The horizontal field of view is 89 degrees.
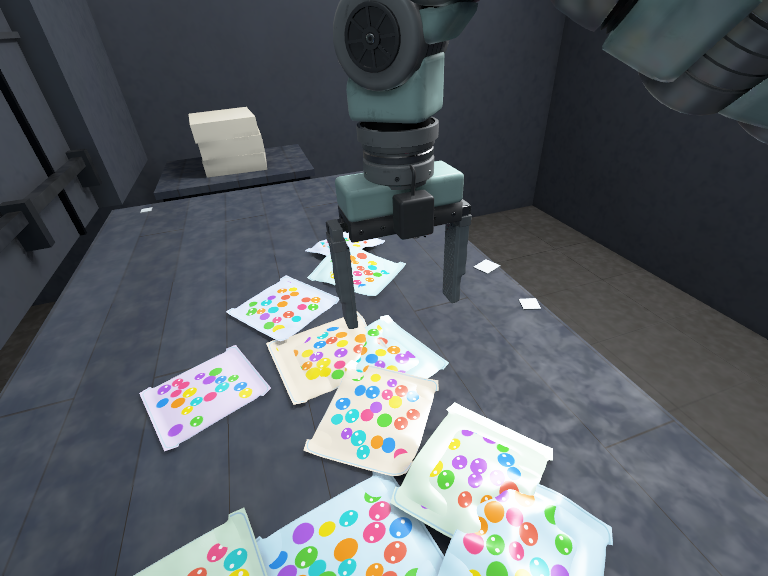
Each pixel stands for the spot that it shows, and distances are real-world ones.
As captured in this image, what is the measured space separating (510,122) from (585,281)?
4.012 ft

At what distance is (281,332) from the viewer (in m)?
0.742

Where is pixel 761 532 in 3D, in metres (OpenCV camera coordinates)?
(0.415, 0.269, 0.429)

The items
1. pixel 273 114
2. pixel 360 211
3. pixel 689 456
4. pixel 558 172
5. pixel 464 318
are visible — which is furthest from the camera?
pixel 558 172

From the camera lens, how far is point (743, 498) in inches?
18.07

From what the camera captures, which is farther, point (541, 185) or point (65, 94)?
point (541, 185)

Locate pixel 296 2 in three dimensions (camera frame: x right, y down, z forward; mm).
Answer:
(-437, -1425, 1948)

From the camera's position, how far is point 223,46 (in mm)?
1945

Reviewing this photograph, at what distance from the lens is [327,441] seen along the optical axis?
54.6cm

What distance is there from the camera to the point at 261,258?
0.991 m

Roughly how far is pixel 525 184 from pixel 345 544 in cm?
300.1

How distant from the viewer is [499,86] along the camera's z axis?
251.9 centimetres

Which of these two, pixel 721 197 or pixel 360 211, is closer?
pixel 360 211

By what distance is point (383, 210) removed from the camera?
0.344m

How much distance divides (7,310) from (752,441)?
2.247 m

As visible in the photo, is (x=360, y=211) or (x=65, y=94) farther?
(x=65, y=94)

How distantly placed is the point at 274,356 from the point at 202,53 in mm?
1919

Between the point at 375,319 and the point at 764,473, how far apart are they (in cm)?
146.7

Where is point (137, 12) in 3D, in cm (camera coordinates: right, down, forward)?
(-112.3, -125.5, 177.7)

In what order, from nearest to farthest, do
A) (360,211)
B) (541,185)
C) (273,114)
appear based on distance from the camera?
(360,211)
(273,114)
(541,185)

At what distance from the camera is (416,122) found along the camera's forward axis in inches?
11.66

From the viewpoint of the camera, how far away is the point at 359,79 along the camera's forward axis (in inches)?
11.21

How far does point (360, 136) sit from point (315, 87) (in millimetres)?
2132
